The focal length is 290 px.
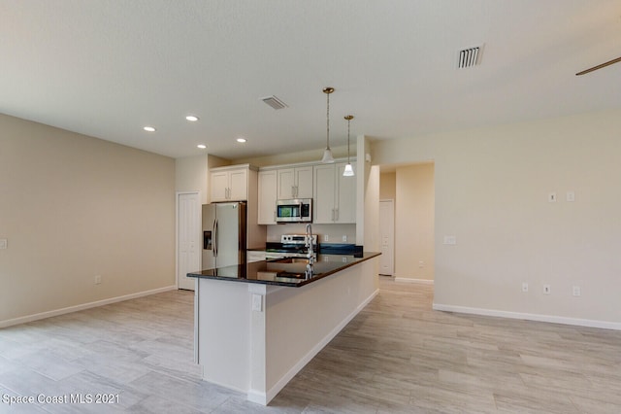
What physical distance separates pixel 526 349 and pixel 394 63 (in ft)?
10.6

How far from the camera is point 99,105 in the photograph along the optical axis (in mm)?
3486

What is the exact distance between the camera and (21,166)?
3967 millimetres

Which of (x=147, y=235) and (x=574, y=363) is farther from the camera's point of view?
(x=147, y=235)

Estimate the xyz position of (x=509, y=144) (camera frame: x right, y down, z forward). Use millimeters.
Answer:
(2882, -905, 4148)

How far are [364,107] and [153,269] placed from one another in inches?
197

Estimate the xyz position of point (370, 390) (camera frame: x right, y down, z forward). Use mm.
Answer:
(478, 1465, 2299)

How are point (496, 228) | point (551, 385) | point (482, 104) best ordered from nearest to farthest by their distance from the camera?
point (551, 385) → point (482, 104) → point (496, 228)

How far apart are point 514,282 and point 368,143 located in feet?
9.85

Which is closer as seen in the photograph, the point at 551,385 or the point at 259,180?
the point at 551,385

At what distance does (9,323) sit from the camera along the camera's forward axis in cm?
379

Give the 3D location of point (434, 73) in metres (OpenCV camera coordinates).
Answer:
(1.17, -1.27, 2.72)

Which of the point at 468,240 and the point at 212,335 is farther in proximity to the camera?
the point at 468,240

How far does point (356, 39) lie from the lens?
2217 mm

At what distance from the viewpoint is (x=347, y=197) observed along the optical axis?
498cm

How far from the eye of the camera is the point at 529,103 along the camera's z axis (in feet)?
11.3

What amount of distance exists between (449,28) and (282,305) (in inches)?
97.3

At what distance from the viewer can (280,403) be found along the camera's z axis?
83.6 inches

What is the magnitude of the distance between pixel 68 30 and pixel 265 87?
1.60 metres

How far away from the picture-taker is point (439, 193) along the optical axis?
459 cm

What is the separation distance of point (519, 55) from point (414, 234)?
4725 millimetres

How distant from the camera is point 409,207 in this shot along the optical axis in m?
6.75

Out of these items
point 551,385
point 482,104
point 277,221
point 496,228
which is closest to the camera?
point 551,385
